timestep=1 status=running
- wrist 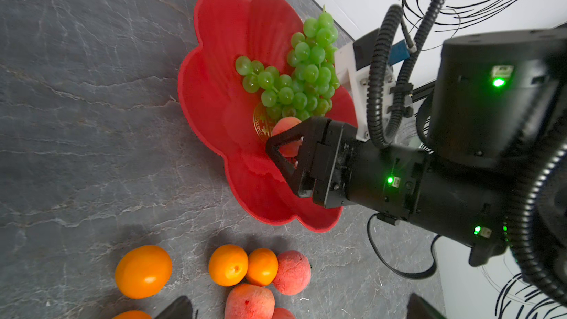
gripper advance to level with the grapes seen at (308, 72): 8.8 in
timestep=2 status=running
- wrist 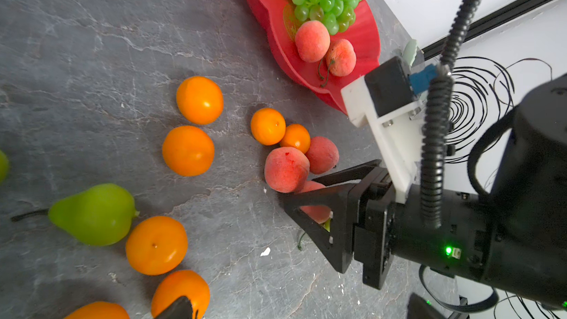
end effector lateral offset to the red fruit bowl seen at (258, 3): left by 1.4 in
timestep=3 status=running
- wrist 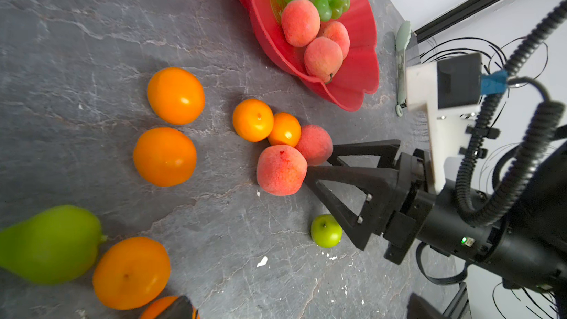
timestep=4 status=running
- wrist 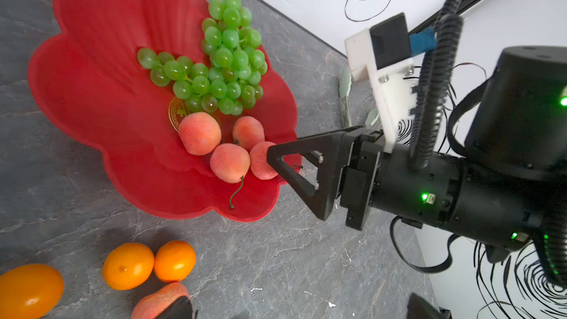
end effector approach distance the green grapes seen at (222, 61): 8.4 in
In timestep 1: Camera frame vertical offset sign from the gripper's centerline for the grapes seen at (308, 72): up
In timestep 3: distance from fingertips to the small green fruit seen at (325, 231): 5.2 in
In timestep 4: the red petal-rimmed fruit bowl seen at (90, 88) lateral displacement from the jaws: left by 6.8 in
